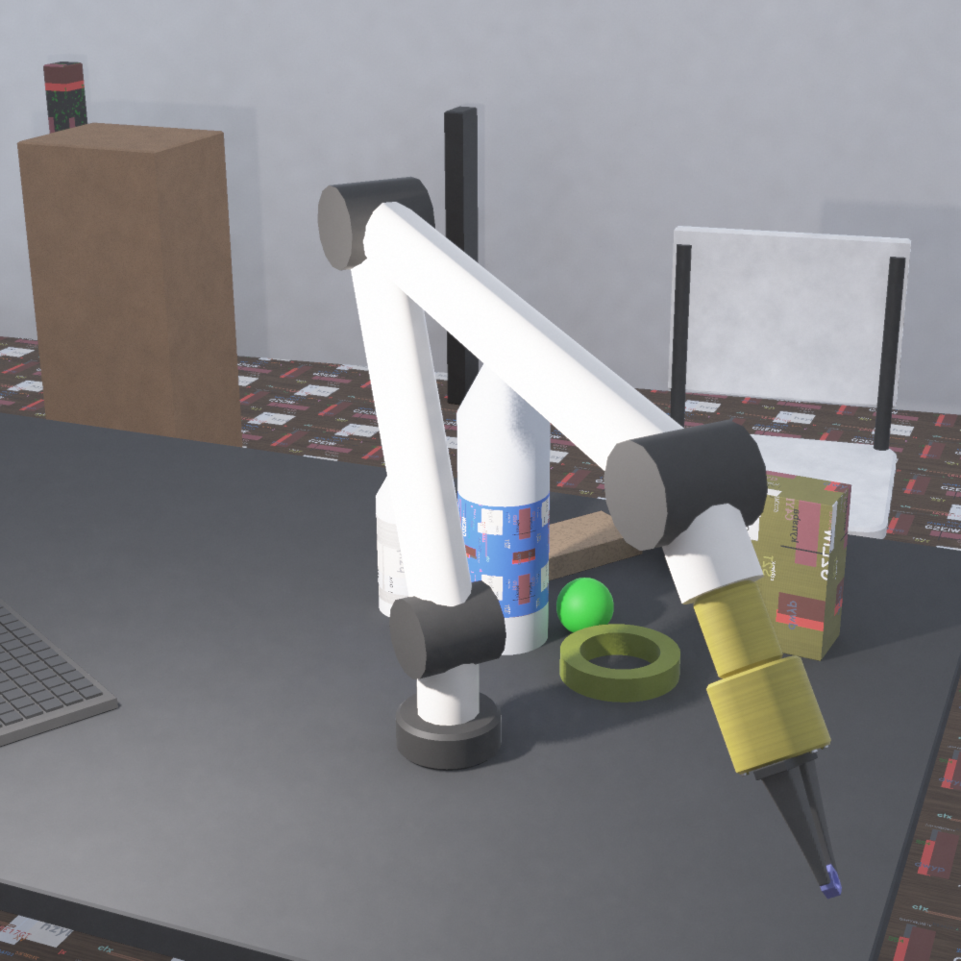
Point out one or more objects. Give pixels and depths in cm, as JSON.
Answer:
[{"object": "bottle", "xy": [506, 504], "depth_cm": 153.7}, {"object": "ball", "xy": [584, 604], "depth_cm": 160.0}]

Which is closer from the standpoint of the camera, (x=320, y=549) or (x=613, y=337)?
(x=320, y=549)

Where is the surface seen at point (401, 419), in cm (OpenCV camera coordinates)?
(-6.5, -5.0, 135.8)

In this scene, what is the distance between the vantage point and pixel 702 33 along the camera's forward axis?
14.638ft

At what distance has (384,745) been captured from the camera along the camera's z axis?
4.708 feet

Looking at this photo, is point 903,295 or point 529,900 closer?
point 529,900

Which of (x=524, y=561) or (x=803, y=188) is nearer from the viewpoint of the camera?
(x=524, y=561)

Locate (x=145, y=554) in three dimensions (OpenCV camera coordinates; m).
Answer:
(-0.371, 0.082, 1.825)

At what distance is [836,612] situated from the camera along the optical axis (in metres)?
1.603

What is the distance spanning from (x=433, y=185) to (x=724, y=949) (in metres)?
3.860

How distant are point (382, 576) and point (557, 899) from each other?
0.513 m

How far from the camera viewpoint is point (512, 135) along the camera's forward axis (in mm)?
4706

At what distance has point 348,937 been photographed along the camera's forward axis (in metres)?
1.183

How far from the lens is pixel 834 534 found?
1544 mm

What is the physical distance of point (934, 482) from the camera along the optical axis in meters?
4.140

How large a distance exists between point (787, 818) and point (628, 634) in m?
0.623

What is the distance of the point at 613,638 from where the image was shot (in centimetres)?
158.6

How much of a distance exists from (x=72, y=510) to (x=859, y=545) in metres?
0.912
